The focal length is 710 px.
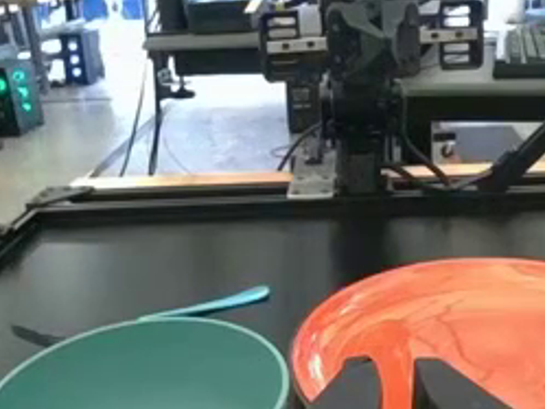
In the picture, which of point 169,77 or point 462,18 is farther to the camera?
point 169,77

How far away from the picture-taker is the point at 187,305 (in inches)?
23.42

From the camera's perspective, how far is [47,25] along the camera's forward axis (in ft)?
18.146

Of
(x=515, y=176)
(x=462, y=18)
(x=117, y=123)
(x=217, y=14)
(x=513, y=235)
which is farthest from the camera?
(x=117, y=123)

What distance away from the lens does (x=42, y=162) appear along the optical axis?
163.63 inches

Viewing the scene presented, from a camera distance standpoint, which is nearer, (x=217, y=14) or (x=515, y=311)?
(x=515, y=311)

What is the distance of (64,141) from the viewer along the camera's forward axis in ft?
15.139

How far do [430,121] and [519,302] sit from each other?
60.8 cm

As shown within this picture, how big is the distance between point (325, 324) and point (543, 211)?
0.342m

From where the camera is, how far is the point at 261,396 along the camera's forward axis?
1.225 ft

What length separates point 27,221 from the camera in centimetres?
78.5

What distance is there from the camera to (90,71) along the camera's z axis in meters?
5.592

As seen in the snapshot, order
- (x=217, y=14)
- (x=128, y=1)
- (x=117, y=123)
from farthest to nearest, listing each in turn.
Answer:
(x=128, y=1), (x=117, y=123), (x=217, y=14)

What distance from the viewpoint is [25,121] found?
15.846 ft

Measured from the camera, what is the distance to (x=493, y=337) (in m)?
0.468

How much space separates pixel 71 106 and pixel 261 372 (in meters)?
5.420

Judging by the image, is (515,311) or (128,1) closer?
(515,311)

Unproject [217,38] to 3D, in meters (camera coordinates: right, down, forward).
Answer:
(-0.085, -0.266, 1.186)

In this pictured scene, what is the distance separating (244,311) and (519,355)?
0.735 ft

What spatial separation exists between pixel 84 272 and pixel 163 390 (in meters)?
0.297

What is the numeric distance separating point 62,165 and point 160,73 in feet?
9.709

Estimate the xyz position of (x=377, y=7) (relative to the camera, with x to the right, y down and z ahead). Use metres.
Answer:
(0.082, -0.150, 0.553)

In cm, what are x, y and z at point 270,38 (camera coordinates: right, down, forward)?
(0.0, -13.4, 59.2)
